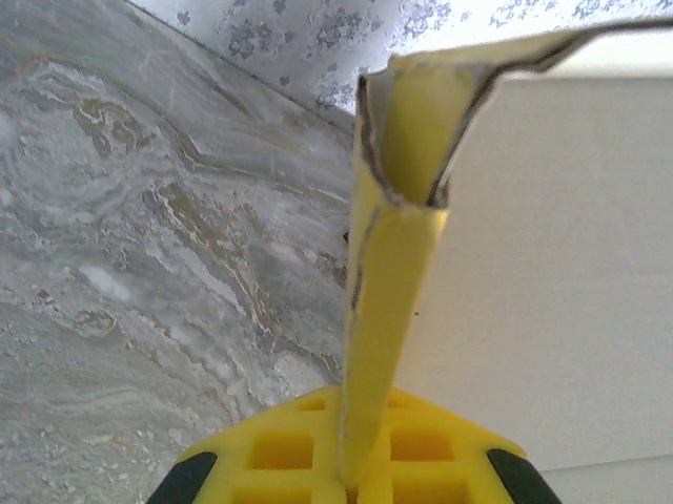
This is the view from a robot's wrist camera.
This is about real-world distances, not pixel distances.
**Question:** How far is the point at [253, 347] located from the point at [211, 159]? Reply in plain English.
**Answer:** 16 cm

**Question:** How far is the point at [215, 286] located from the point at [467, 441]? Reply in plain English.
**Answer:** 27 cm

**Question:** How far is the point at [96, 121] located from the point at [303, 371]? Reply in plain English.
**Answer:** 24 cm

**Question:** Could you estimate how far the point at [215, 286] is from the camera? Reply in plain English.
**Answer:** I'd say 31 cm.

